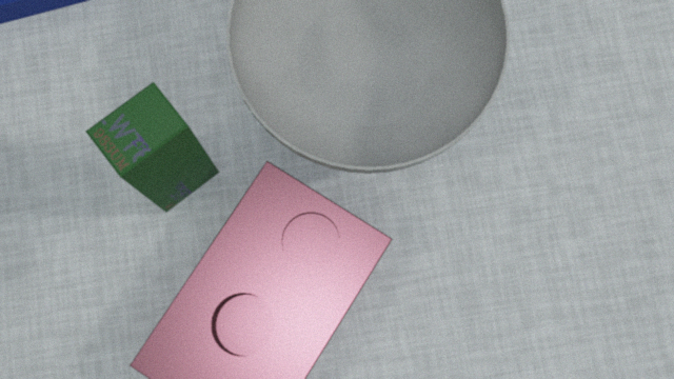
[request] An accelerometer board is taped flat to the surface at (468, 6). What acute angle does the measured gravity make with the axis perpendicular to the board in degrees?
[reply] about 47 degrees
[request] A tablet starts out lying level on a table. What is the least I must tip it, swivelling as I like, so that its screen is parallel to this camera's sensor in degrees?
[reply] about 11 degrees
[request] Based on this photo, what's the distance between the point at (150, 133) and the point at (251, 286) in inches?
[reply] about 3.0 inches
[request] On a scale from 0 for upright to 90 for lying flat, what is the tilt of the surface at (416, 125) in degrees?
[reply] about 62 degrees
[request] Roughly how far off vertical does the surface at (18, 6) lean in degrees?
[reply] about 1 degree
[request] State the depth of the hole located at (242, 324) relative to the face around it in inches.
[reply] about 0.5 inches
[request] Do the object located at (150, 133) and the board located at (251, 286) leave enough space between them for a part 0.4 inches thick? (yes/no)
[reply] yes
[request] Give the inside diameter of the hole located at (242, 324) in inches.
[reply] about 0.9 inches
